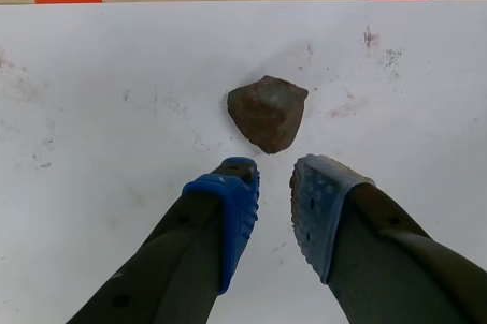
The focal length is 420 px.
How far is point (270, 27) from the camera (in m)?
0.134
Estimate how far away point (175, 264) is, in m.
0.093
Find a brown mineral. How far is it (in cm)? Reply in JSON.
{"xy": [267, 112], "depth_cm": 12.9}
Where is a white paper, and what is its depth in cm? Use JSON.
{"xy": [54, 127], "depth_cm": 14.6}
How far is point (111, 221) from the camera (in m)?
0.168
